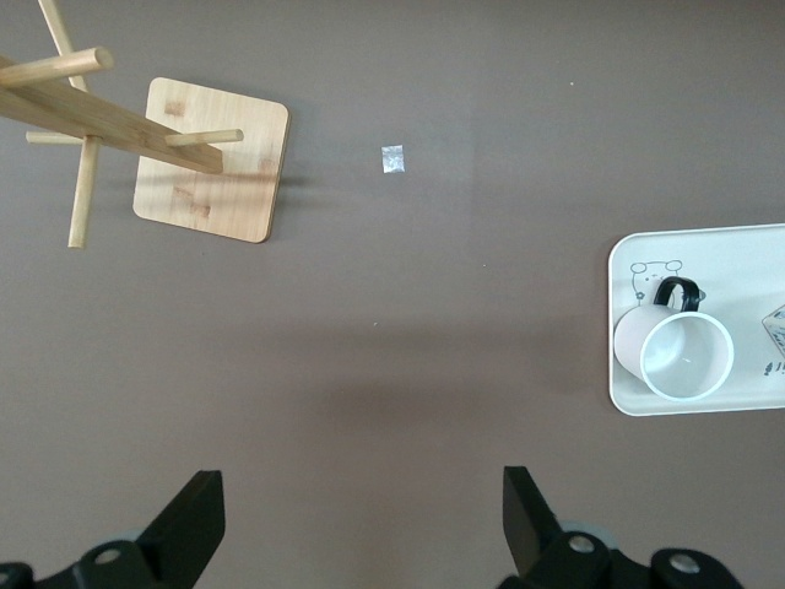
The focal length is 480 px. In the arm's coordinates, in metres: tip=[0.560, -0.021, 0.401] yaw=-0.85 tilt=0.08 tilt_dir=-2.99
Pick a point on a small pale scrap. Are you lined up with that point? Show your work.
Small pale scrap: pixel (393, 158)
Spot straight below the gripper: (402, 300)
Error right in the picture ~ -0.008 m
Error up in the picture ~ 0.162 m
Picture right, in the arm's axes = (cos(yaw), sin(yaw)) = (cos(-0.85), sin(-0.85)) = (0.660, -0.751)
Picture up, in the arm's axes = (-sin(yaw), cos(yaw)) = (0.751, 0.660)
Move = error right * picture right + error up * picture up = -0.008 * (0.660, -0.751) + 0.162 * (0.751, 0.660) = (0.116, 0.113) m
Goal = tip + move = (0.560, -0.021) + (0.116, 0.113) = (0.676, 0.092) m
Length of the move = sqrt(0.116**2 + 0.113**2) = 0.162 m
Lined up (within 0.02 m)? 0.162 >= 0.02, so no
